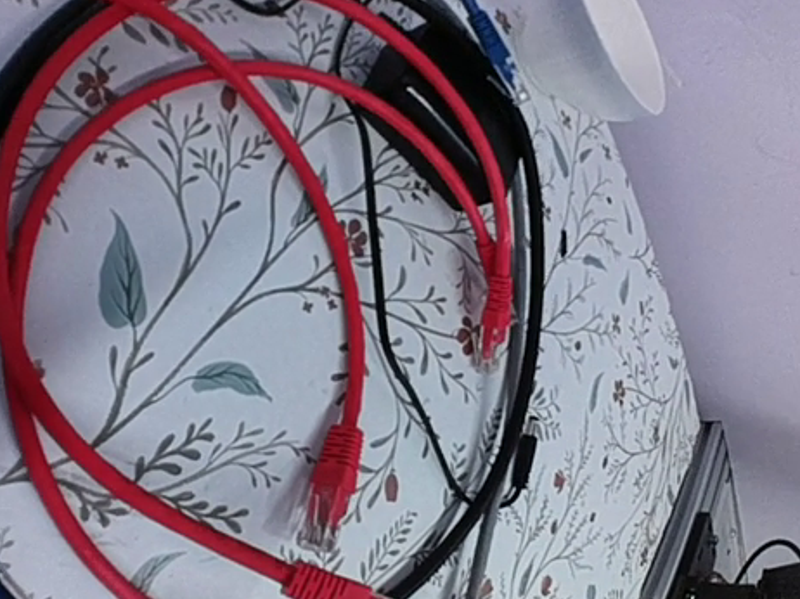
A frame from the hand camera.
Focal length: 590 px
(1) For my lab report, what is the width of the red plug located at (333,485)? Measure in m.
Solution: around 0.014 m
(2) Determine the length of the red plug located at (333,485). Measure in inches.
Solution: around 1.7 in
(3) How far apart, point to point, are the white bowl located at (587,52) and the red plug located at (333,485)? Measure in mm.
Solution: around 252 mm
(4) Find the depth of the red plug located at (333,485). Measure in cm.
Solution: around 18.8 cm
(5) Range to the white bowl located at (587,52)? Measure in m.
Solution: around 0.275 m
